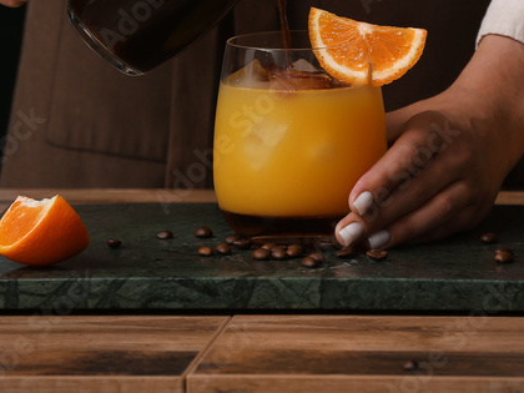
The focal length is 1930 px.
What is the depth value of the green marble board at (296, 282)?
Answer:
About 962mm
Give an estimate of the overall length of the orange wedge at (363, 49).
Answer:
About 62mm
Estimate the camera's range to the drinking glass at (290, 139).
Answer:
About 1029mm
Estimate the drinking glass at (290, 139)'s real width, not how big it looks in the image.
Answer:
About 91mm
